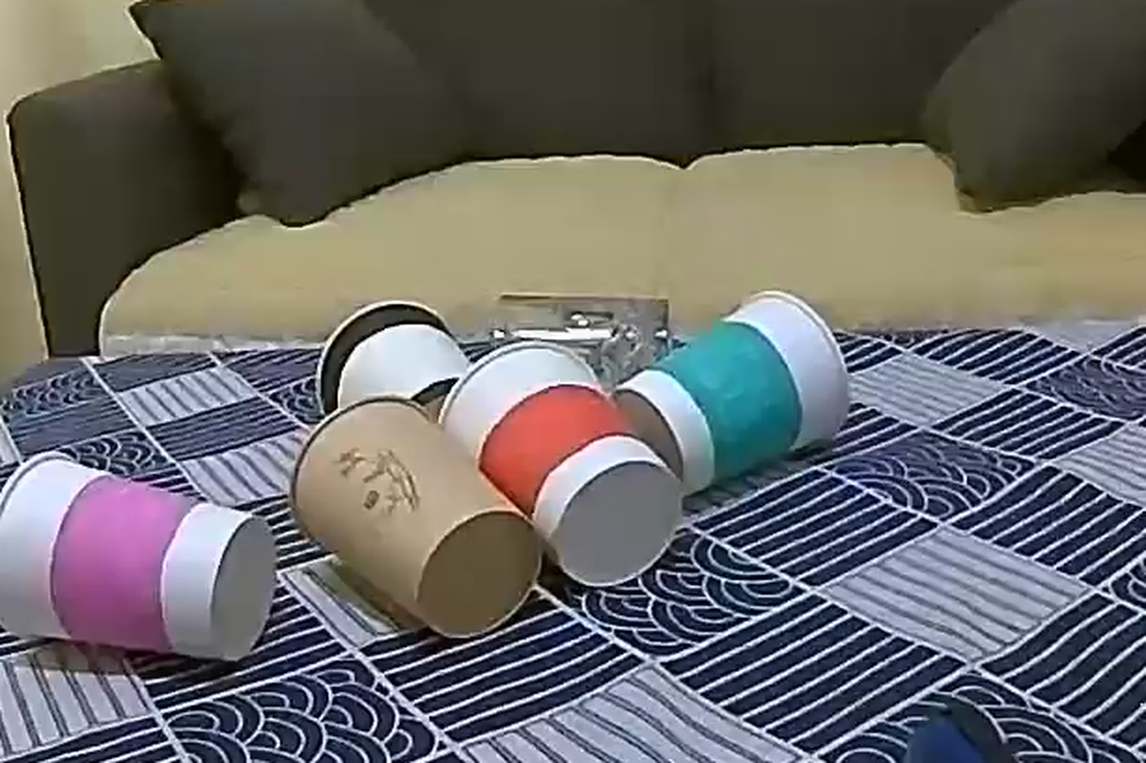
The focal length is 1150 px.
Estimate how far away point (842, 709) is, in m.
0.33
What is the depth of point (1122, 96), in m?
0.91
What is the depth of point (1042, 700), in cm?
31.3
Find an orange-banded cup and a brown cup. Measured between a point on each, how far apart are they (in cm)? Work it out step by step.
Orange-banded cup: at (532, 411), depth ≈ 44.2 cm
Brown cup: at (387, 495), depth ≈ 40.8 cm
Difference across the image ≈ 6.2 cm
Depth difference = 44.2 − 40.8 = 3.4 cm
Straight-line distance = √(difference across the image² + depth difference²) = √(6.2² + 3.4²) = 7.1 cm
